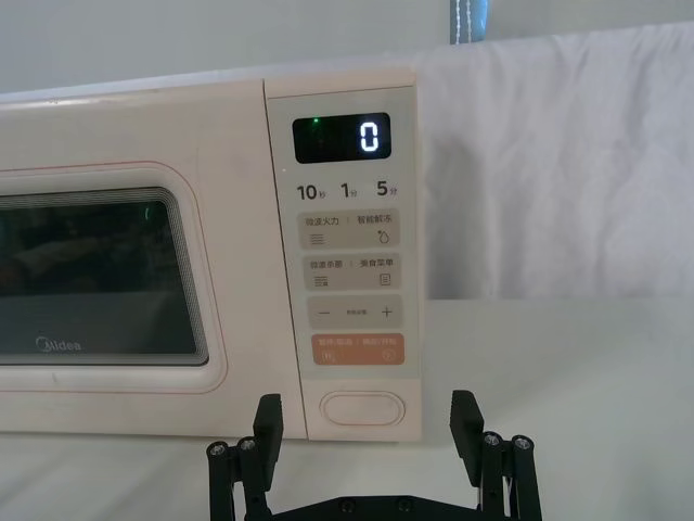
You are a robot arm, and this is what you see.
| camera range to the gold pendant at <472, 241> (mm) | not in this picture |
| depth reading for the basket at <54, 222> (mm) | basket not found |
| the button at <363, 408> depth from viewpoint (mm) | 288 |
